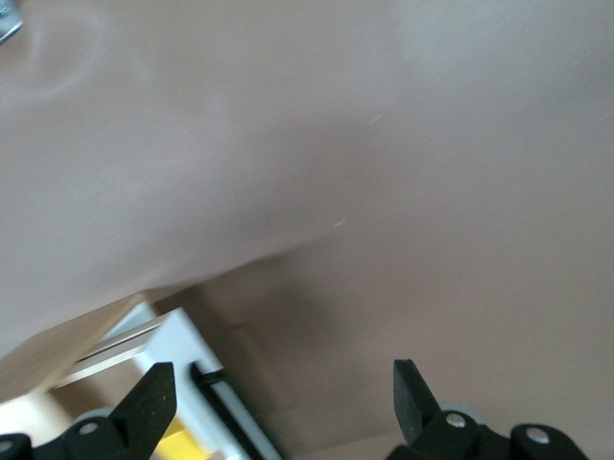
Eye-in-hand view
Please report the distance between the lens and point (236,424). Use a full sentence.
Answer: Point (236,424) sits 45 cm from the camera.
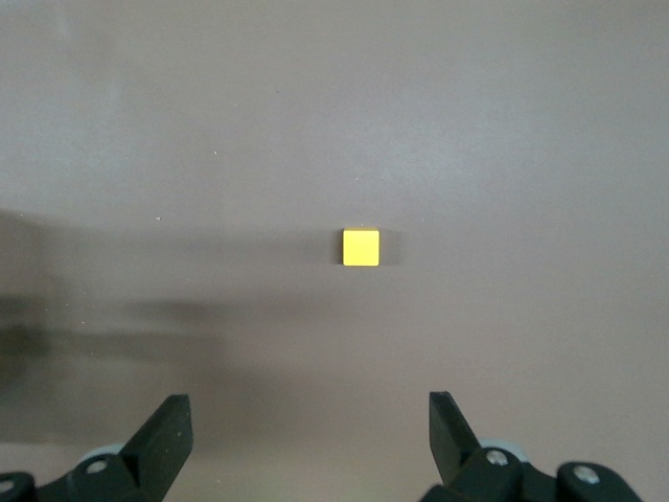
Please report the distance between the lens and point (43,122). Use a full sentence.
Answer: Point (43,122) sits 61 cm from the camera.
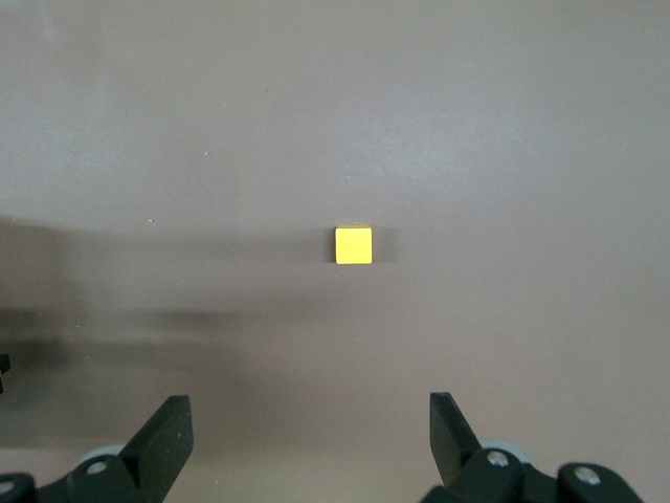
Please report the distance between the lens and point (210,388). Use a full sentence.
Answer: Point (210,388) sits 66 cm from the camera.
